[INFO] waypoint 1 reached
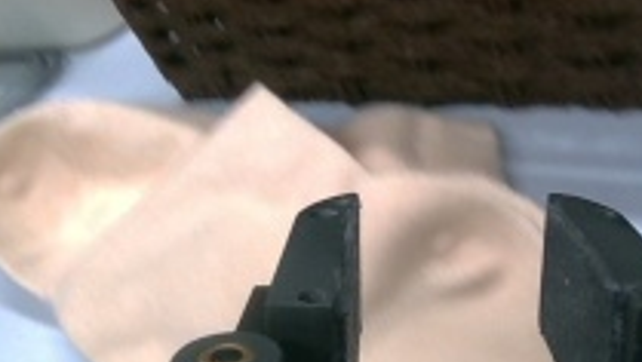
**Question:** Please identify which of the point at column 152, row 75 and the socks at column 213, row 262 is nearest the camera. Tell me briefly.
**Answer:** That's the socks at column 213, row 262.

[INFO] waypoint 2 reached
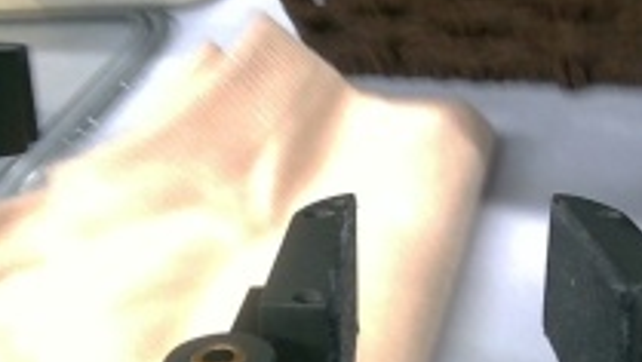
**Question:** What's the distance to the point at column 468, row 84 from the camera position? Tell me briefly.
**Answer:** The depth is 19 centimetres.

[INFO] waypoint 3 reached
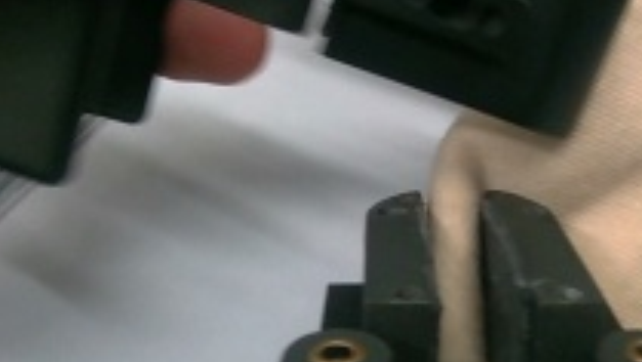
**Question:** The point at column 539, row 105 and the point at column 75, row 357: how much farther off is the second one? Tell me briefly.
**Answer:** The gap is 6 centimetres.

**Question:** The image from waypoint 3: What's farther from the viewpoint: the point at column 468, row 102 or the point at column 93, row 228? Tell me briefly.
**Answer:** Probably the point at column 93, row 228.

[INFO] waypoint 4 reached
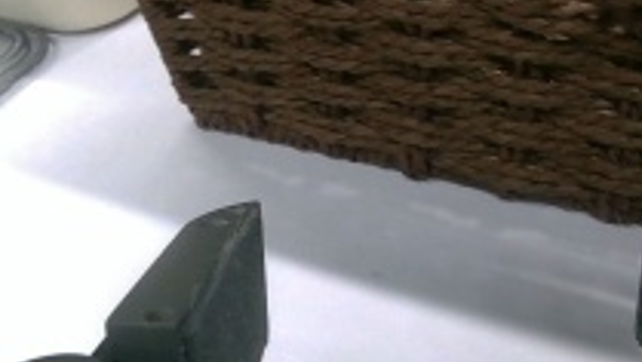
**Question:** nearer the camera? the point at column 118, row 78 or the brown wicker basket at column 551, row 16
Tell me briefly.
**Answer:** The brown wicker basket at column 551, row 16 is closest.

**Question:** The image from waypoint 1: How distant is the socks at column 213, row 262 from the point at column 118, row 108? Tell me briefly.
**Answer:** Around 8 centimetres, point to point.

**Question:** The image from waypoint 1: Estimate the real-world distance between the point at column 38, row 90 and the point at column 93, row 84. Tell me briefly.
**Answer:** Just about 3 centimetres.

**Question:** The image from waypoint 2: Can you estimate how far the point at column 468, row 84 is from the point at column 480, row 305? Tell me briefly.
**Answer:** Looks like 7 centimetres.

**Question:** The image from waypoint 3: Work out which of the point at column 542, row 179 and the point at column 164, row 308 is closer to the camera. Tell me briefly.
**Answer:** The point at column 542, row 179 is closest.

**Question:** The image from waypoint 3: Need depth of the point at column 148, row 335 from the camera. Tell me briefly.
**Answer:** Roughly 15 centimetres from the viewpoint.

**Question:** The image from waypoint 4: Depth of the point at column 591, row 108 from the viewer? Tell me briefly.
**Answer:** Its depth is about 15 centimetres.

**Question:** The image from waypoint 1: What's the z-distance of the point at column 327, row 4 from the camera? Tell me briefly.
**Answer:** 21 centimetres from the camera.

